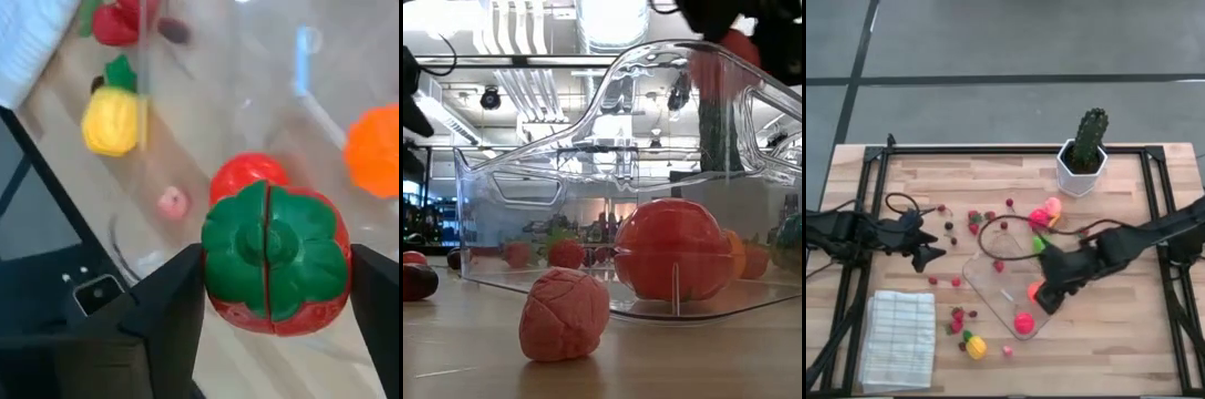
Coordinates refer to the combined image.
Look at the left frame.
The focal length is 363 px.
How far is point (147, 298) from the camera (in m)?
0.071
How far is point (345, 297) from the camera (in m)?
0.095
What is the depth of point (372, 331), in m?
0.089
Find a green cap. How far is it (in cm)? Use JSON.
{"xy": [272, 257], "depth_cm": 9.1}
